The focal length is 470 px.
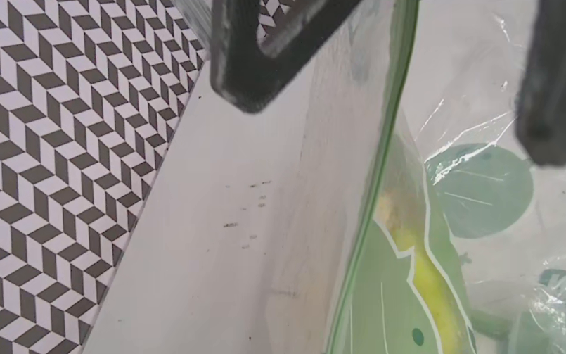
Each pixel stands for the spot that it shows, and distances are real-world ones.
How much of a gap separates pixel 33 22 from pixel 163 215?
0.260m

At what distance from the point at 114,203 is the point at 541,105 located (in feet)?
2.051

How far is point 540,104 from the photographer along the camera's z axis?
7.6 centimetres

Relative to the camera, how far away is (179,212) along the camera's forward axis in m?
0.577

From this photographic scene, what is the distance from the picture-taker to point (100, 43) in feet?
2.091

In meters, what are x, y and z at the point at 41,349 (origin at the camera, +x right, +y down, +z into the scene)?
(-0.276, 0.186, 0.534)

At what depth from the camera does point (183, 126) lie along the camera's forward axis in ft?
2.222

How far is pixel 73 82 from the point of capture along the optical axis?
0.599 metres

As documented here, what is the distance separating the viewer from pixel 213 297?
1.570 feet

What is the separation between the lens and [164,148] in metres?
0.722

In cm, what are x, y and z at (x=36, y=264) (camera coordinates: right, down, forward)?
(-28.4, 9.6, 54.0)

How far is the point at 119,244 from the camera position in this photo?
2.100ft

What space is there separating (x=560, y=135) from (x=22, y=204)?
1.867 ft

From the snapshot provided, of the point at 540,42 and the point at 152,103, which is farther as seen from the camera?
the point at 152,103

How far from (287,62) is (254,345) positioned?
34.6cm

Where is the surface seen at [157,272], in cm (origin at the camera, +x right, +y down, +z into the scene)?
(-14.4, 10.4, 53.9)

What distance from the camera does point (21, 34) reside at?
545mm

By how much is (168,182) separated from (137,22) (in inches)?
9.45

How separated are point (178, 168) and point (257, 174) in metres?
0.135
